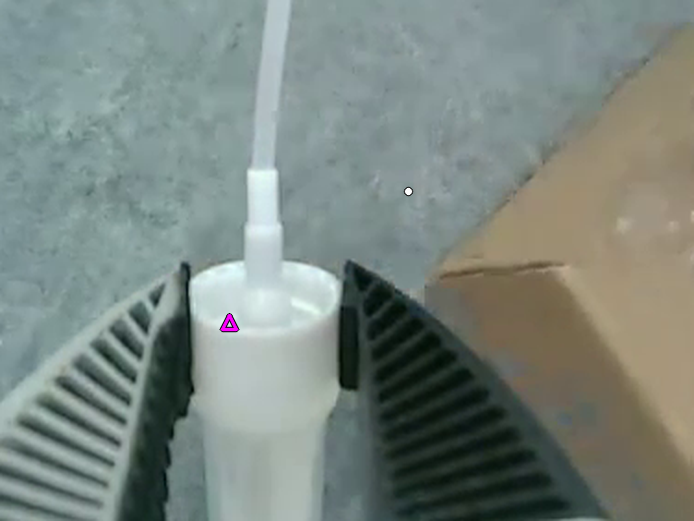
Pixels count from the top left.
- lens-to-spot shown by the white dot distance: 0.27 m
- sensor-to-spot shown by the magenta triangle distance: 0.13 m
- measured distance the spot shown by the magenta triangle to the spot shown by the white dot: 0.15 m
